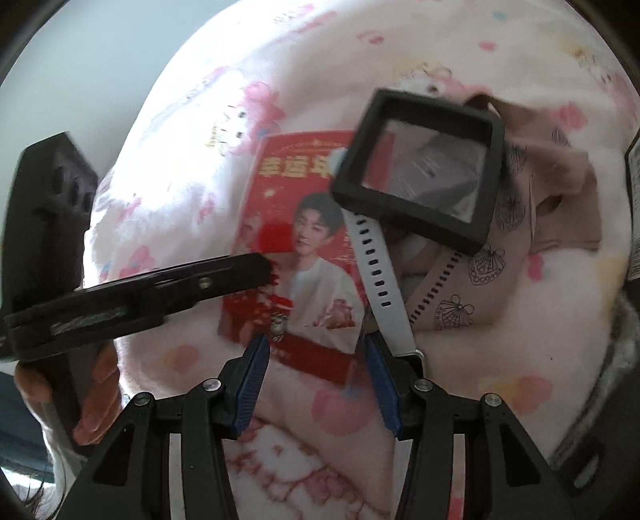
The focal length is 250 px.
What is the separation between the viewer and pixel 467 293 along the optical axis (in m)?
0.09

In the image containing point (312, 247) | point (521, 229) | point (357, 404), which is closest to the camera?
point (521, 229)

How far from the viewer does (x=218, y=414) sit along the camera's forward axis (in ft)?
0.21

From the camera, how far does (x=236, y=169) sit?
0.605ft

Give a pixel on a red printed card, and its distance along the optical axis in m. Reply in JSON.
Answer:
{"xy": [304, 248], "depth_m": 0.131}

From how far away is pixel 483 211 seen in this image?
83 mm

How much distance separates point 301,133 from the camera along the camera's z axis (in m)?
0.15

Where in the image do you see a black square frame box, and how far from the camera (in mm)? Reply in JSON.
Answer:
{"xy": [420, 168], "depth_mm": 104}

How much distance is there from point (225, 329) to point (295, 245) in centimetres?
6.9

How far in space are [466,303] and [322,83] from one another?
0.19m

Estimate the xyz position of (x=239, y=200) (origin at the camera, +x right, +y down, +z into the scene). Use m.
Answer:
(-0.058, -0.054, 0.174)

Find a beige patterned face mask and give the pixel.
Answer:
[532,224]

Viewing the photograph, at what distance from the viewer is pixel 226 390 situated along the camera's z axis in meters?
0.07

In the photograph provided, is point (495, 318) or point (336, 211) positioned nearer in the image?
point (495, 318)

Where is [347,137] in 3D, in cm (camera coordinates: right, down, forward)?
(1.9, -8.1, 13.3)

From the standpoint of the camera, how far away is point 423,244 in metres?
0.11

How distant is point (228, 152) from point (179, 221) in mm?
82

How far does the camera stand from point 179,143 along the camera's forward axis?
23.3 cm

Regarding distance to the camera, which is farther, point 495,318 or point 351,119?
point 351,119

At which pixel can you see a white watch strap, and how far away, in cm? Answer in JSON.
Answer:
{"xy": [376, 272], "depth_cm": 11.1}

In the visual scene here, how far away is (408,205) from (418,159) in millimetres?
33
